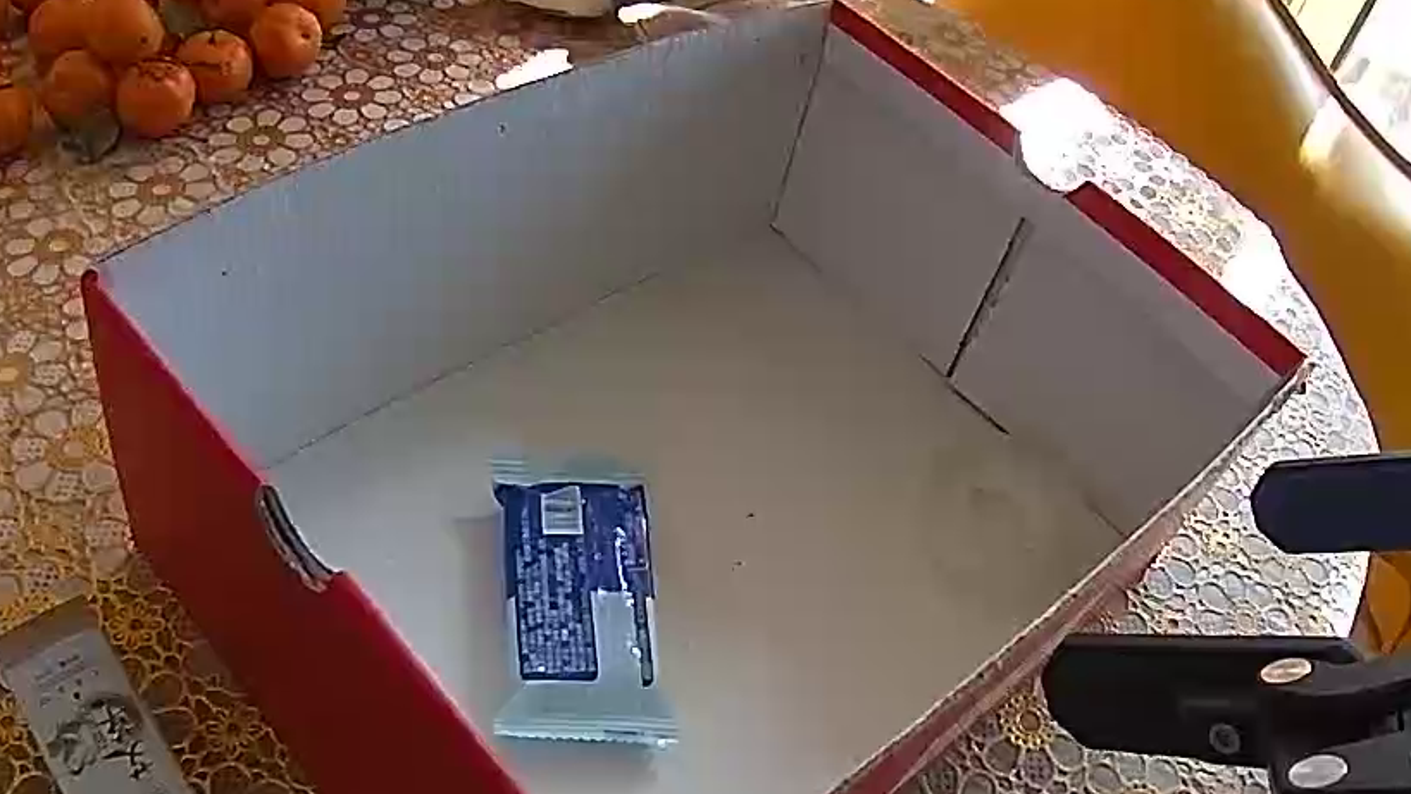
- What's the minimum gripper opening that fits around the blue foil snack packet (centimeters)? A rough figure will do. Leave out the unit.
= 4
- Who's closer to the camera, the blue foil snack packet or the cardboard box?
= blue foil snack packet
- Measure how far the cardboard box seen at x=922, y=398 and the blue foil snack packet seen at x=578, y=522 are from each other. Measure in centimeters. A rough figure will do. Leave out the unit.
= 15
